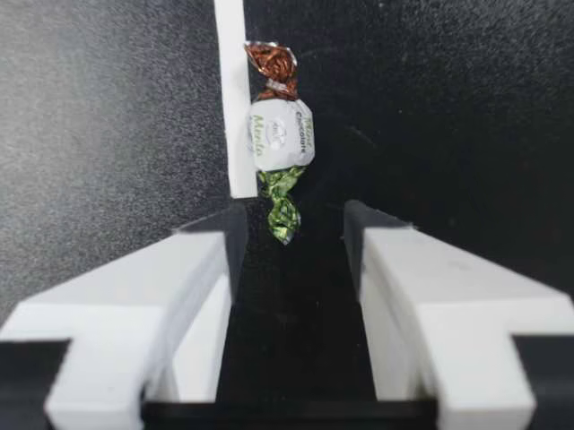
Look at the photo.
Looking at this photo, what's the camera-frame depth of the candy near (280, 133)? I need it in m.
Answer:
About 0.154 metres.
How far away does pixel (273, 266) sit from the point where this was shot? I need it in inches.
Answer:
Around 6.8 inches.
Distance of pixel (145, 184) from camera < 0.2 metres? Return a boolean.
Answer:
True
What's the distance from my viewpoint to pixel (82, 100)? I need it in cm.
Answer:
About 17.0 centimetres from the camera.
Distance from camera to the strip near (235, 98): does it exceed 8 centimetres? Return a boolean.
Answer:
True
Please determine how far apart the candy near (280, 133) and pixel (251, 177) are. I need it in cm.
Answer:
Estimated: 2.2 centimetres.
